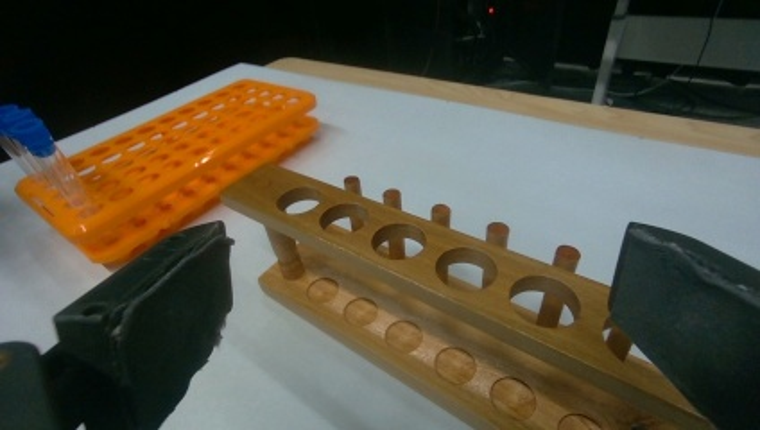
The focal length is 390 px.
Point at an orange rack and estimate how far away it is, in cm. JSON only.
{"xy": [156, 172], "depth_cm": 31.0}
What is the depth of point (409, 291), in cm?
15.0
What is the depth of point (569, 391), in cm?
17.7
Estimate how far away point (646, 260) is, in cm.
7.5
